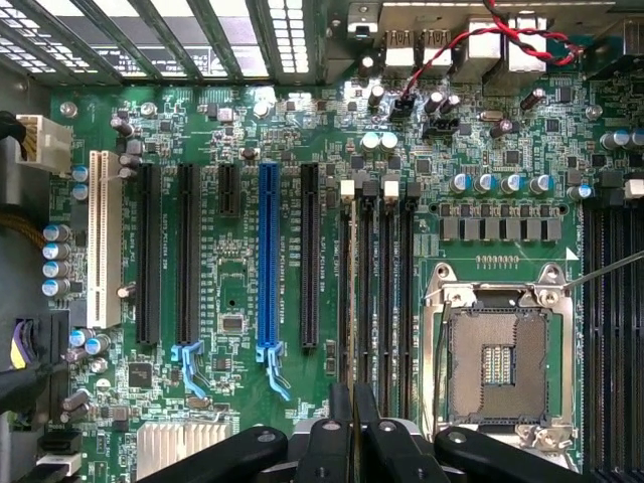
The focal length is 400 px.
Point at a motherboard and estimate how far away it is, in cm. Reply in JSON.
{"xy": [260, 246], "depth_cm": 19.8}
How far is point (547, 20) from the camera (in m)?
0.178
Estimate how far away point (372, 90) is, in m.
0.194
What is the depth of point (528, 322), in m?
0.200
